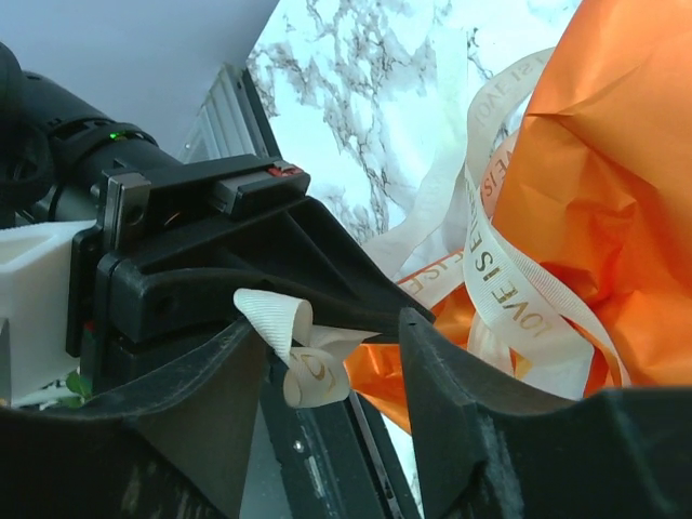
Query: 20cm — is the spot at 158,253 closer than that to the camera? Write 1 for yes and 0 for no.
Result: 1
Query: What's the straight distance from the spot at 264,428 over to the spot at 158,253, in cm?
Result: 5.9cm
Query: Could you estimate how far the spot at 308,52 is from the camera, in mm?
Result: 431mm
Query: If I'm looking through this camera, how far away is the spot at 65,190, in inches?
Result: 6.1in
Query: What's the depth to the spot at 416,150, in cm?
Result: 32.6cm
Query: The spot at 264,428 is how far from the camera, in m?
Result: 0.103m
